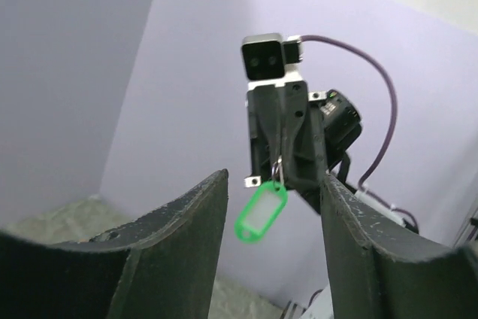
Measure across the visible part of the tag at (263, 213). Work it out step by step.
Real size: about 2.1 cm
Endpoints: (248, 203), (274, 220)
Size in pixels = sqrt((274 - 248)^2 + (220 - 203)^2) = 31 px
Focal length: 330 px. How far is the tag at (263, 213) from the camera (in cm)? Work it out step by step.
Depth = focal length * real size / size in pixels = 330 * 2.1 / 31 = 22.4 cm
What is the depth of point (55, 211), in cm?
91.0
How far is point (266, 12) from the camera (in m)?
0.864
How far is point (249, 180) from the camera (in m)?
0.309
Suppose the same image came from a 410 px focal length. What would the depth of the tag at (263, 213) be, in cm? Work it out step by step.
Depth = focal length * real size / size in pixels = 410 * 2.1 / 31 = 27.8 cm
